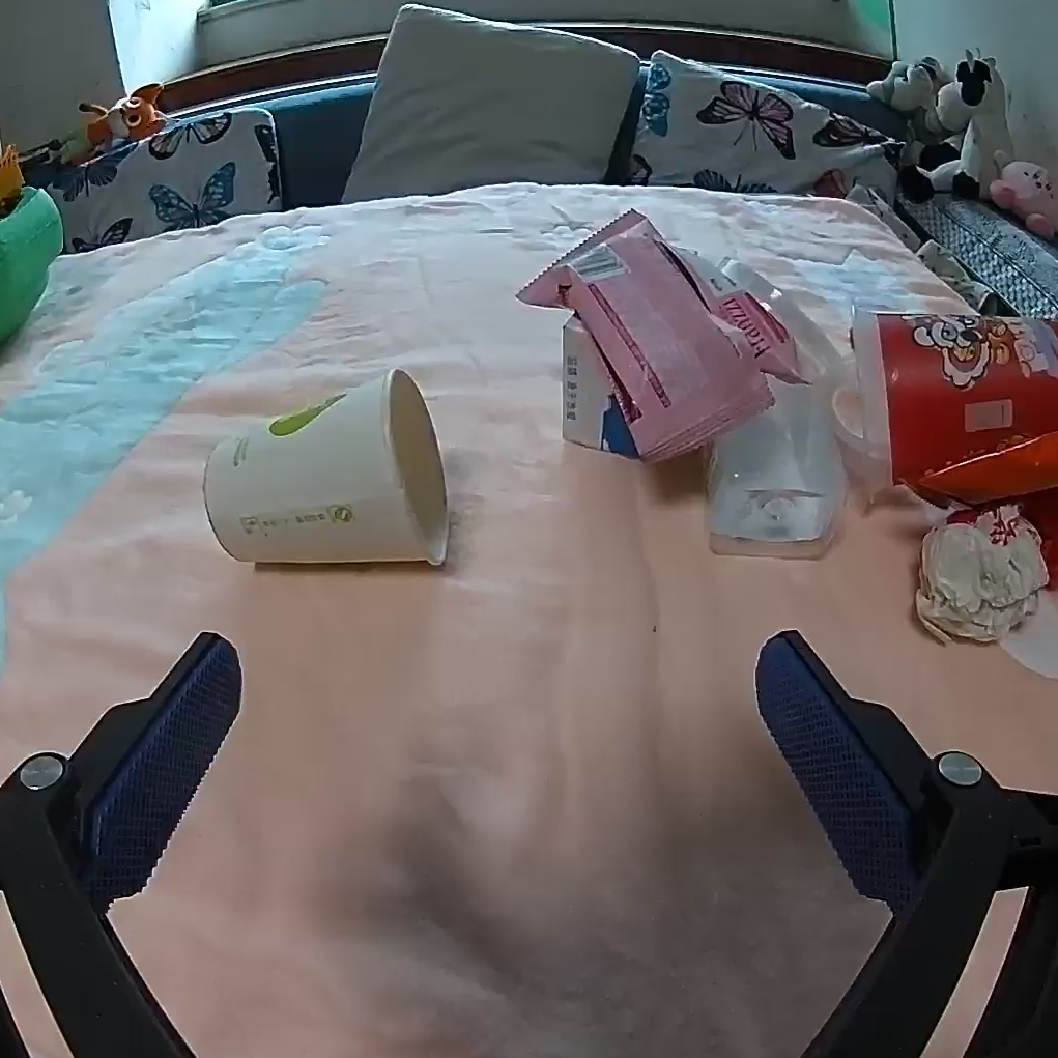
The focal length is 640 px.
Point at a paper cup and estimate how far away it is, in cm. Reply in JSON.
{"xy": [341, 480], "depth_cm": 21.4}
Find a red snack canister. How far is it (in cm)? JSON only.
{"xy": [951, 387], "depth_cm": 19.9}
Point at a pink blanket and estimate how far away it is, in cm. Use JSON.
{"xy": [496, 831], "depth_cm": 16.8}
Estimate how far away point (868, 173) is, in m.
1.05
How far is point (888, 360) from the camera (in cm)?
21.3
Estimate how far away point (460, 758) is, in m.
0.19
